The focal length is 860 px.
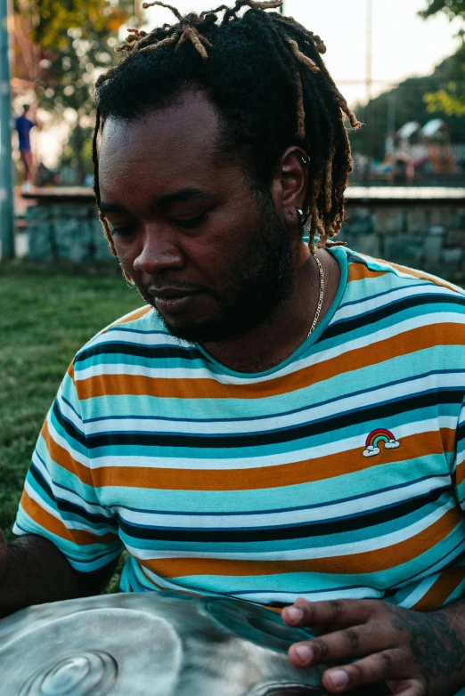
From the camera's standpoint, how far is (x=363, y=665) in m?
1.29

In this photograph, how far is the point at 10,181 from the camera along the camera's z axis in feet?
33.8

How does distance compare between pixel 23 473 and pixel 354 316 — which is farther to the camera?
pixel 23 473

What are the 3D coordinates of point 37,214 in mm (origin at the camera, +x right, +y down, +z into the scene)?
(-2217, -1517, 9750)

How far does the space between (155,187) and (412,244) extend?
754 cm

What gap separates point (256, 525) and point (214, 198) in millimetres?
616

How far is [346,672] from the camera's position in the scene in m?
1.26

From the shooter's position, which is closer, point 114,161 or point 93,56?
point 114,161

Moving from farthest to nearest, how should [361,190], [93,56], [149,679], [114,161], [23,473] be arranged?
[93,56] > [361,190] > [23,473] > [114,161] > [149,679]

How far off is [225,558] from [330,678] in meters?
0.43

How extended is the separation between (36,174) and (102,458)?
13859 mm

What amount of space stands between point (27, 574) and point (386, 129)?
113 feet

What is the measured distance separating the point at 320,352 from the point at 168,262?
0.35 metres

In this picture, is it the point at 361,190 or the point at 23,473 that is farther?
the point at 361,190

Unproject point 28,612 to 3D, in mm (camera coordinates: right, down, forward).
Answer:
(-385, 499, 1612)

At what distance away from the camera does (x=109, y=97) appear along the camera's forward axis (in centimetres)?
162

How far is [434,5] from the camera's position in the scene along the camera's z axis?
10.2 meters

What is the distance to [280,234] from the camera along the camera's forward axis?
1664mm

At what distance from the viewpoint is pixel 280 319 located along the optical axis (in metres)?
1.71

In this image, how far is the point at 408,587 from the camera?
1.62 metres

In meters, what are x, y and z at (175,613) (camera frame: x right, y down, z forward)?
(-0.10, 0.45, 1.44)

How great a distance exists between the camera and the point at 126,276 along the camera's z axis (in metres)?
1.87

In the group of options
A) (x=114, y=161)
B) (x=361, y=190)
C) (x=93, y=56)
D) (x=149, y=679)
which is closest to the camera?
(x=149, y=679)
